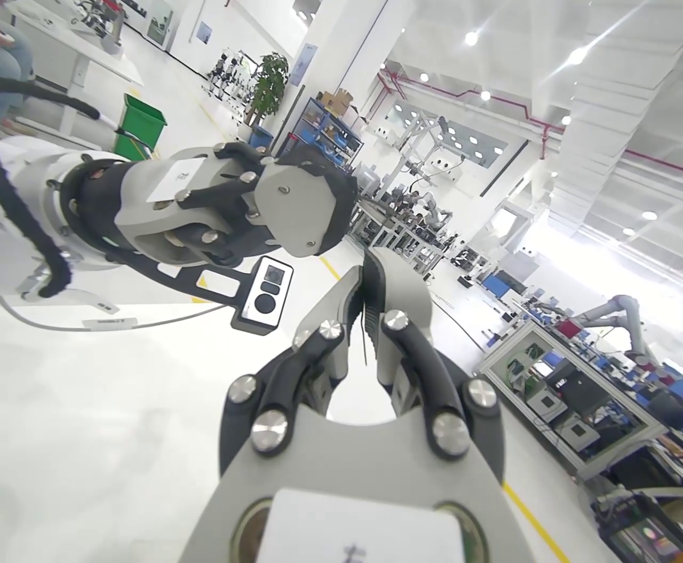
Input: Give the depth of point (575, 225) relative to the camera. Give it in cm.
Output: 585.0
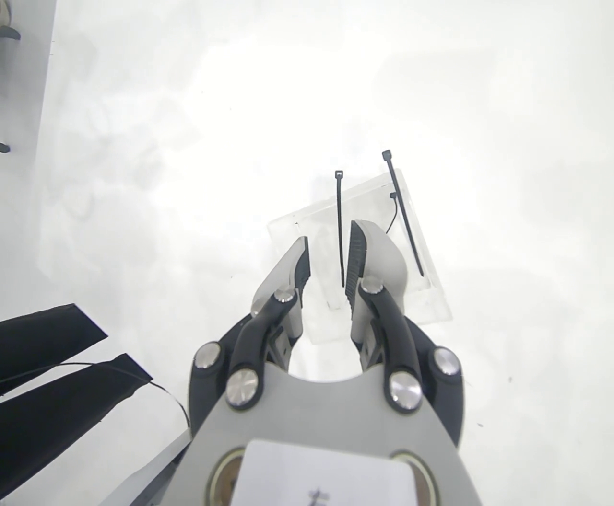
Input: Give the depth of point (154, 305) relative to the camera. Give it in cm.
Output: 24.7
